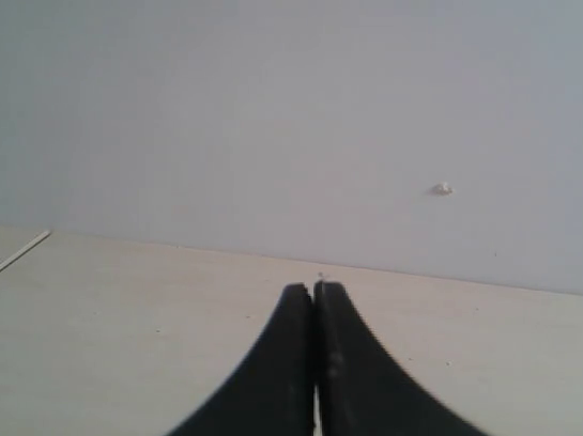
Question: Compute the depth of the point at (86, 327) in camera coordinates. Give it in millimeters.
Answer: About 538 millimeters from the camera.

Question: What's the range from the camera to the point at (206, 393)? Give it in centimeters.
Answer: I'd say 46.1 centimeters.

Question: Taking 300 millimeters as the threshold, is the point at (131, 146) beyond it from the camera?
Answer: Yes.

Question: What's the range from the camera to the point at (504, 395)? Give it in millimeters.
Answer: The depth is 492 millimeters.

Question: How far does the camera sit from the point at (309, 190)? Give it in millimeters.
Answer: That's 660 millimeters.

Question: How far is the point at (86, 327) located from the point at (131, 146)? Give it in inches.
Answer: About 9.1 inches.

